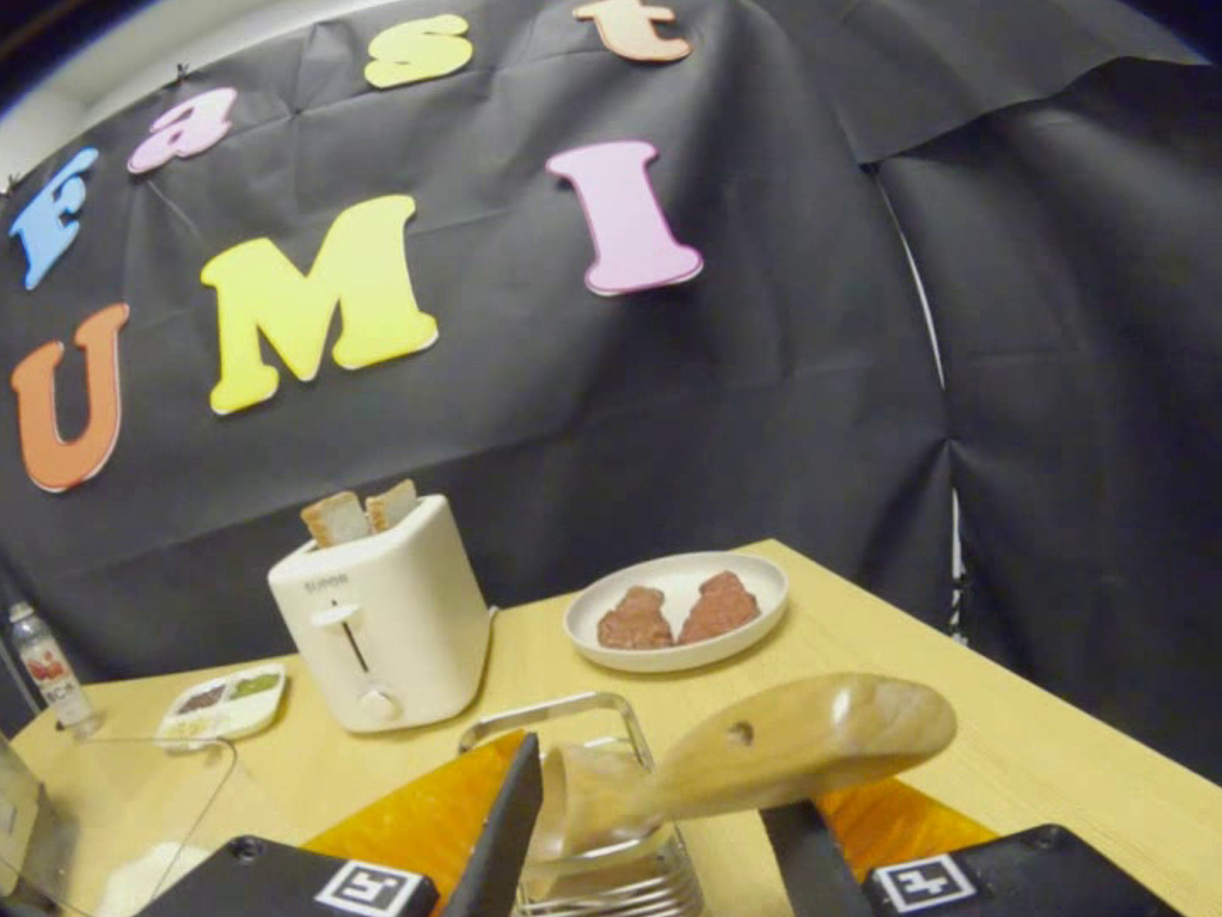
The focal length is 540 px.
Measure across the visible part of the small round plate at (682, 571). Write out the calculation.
Actual size: about 19.4 cm
Edge pixels: (568, 635), (789, 591)
Size in the image = sqrt((789 - 568)^2 + (635 - 591)^2) = 225 px
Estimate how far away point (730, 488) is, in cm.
73.7
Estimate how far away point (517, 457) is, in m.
0.69
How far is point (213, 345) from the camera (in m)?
0.58
